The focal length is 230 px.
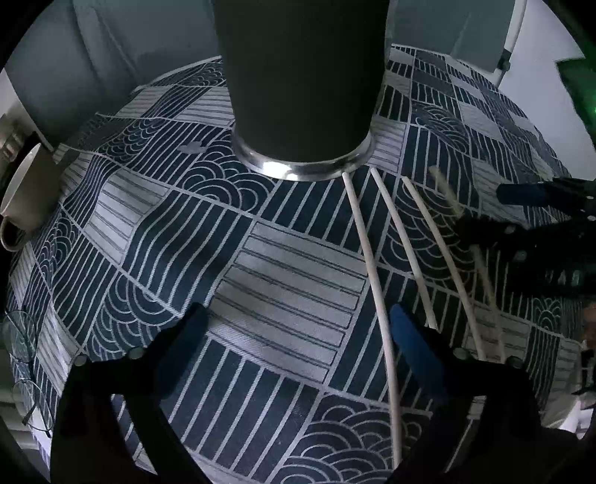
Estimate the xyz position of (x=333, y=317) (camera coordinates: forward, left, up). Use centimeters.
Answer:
(11.4, -2.0, -3.9)

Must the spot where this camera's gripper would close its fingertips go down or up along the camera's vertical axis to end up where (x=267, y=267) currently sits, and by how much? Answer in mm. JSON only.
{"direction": "up", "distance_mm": 21}

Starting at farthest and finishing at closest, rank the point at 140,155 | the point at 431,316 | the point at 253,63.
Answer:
the point at 140,155
the point at 431,316
the point at 253,63

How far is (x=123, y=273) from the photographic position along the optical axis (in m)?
0.124

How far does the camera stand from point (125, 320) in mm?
111

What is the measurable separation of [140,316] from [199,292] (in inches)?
1.78

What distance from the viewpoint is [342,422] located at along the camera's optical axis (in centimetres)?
8.9

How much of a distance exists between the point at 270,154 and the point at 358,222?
7.2cm

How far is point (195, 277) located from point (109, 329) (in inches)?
3.10

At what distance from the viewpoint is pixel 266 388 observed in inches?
3.88

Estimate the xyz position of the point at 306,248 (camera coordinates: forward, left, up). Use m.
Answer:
(0.130, -0.006, -0.004)

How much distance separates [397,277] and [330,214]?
5.6 centimetres

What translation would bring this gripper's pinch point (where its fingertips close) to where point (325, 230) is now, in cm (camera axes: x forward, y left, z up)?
(0.5, -1.8, 4.2)

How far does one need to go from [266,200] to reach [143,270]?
95mm

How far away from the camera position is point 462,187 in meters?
0.150

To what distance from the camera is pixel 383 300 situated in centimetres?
11.6

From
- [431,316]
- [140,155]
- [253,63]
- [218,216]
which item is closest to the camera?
[253,63]

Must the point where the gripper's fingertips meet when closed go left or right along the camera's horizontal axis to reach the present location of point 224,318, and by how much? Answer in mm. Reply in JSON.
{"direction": "left", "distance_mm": 38}

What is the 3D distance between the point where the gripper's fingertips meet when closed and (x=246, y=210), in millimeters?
64

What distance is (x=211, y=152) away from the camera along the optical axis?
0.544ft

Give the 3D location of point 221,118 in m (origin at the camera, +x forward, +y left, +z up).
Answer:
(0.186, 0.071, 0.118)

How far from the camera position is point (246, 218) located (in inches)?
5.48

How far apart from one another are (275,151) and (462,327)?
16.4cm

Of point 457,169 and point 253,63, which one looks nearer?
point 253,63

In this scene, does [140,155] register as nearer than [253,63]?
No

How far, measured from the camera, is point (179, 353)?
0.073m

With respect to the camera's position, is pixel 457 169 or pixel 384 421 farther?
pixel 457 169
